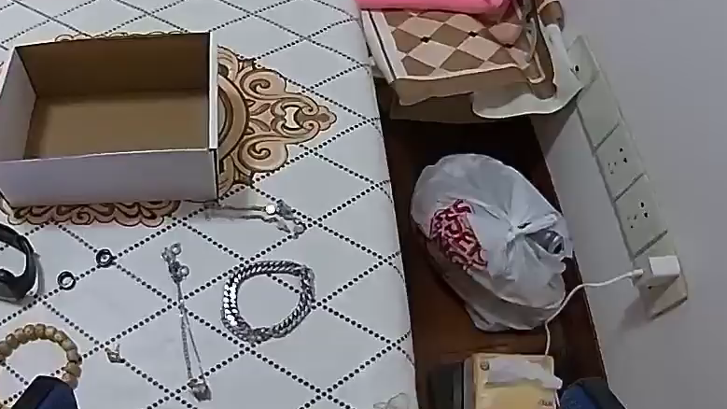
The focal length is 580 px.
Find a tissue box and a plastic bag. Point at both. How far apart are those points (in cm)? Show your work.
Tissue box: pixel (510, 387), depth ≈ 76.0 cm
Plastic bag: pixel (495, 242), depth ≈ 76.6 cm
Difference in the image plane ≈ 20.8 cm
Depth difference = 76.6 − 76.0 = 0.6 cm
Straight-line distance = √(difference in the image plane² + depth difference²) = √(20.8² + 0.6²) = 20.8 cm
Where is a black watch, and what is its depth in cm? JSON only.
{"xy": [2, 262], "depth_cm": 40.8}
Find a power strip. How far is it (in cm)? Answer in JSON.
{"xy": [630, 190], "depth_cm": 72.8}
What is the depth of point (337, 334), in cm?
41.4
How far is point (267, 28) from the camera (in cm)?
55.2
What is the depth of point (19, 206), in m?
0.432
